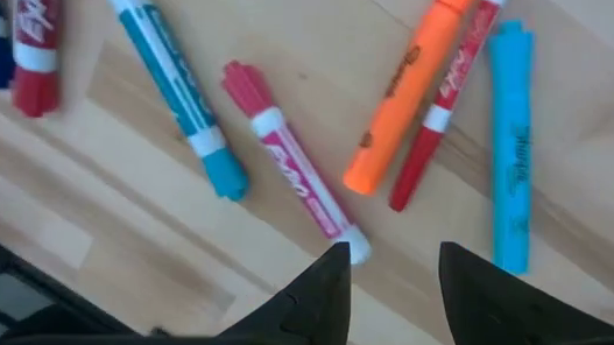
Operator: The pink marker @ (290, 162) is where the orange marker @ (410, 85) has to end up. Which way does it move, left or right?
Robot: Left.
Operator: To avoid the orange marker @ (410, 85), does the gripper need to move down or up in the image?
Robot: Down.
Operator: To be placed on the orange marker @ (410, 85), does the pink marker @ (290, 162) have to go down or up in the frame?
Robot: Up.
